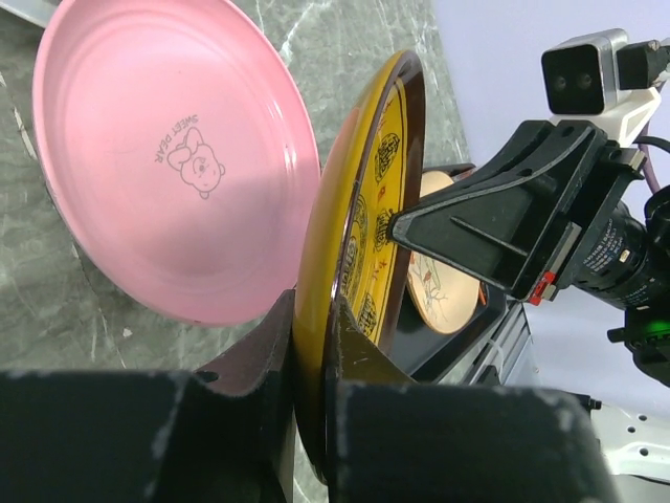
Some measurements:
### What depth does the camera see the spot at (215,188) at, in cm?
Approx. 26.2 centimetres.

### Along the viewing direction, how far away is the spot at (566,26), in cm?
Approx. 57.7 centimetres.

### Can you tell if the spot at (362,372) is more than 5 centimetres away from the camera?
Yes.

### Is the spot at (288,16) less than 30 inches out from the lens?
Yes.

